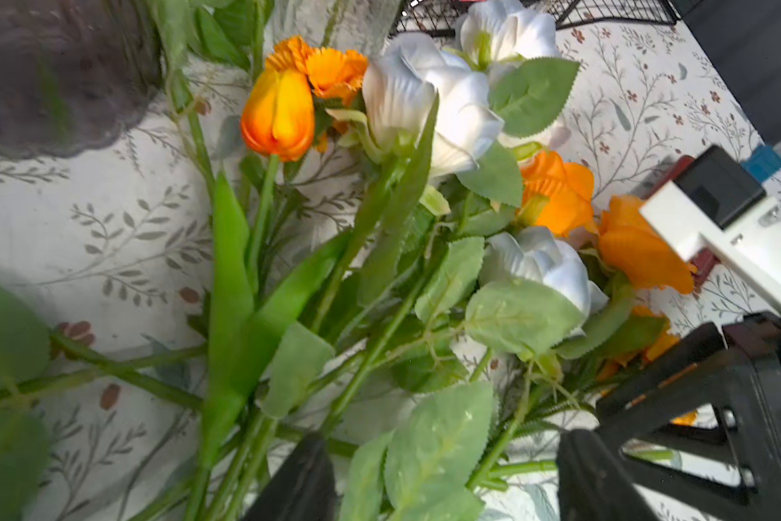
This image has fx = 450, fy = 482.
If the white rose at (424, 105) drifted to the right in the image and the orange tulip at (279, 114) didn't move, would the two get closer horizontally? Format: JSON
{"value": "no"}

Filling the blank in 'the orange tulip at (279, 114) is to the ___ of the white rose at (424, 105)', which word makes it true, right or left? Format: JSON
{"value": "left"}

